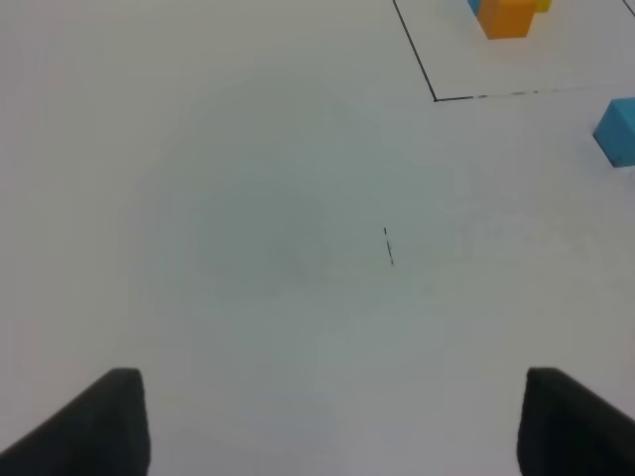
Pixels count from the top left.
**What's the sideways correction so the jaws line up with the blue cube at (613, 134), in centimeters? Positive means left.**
-23.3

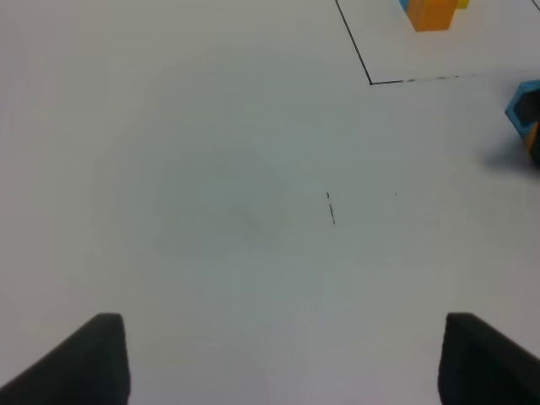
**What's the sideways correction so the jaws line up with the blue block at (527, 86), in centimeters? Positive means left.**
-23.3

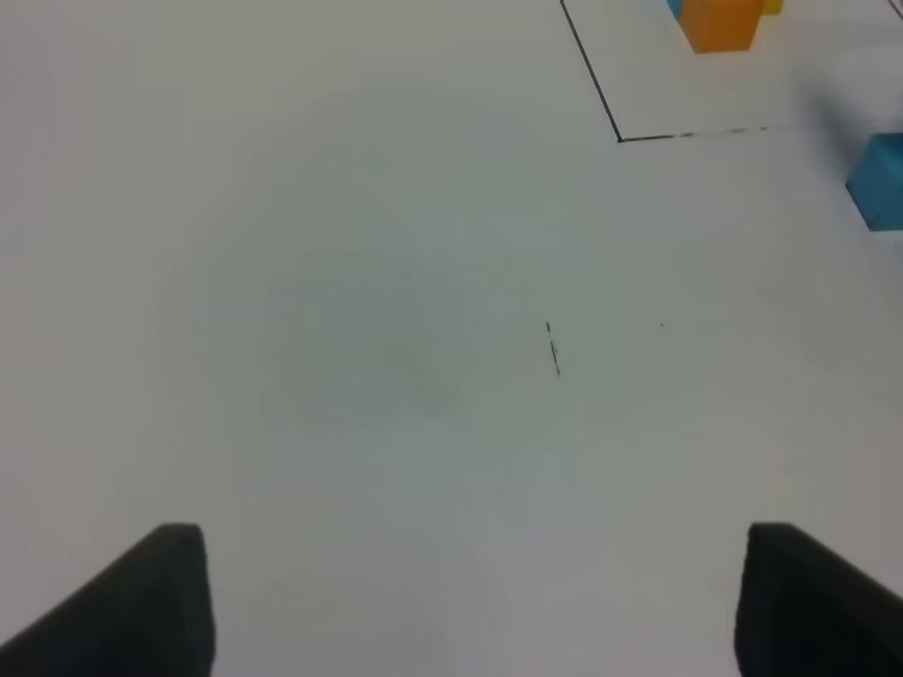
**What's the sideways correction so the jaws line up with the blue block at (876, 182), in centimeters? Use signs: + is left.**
-23.3

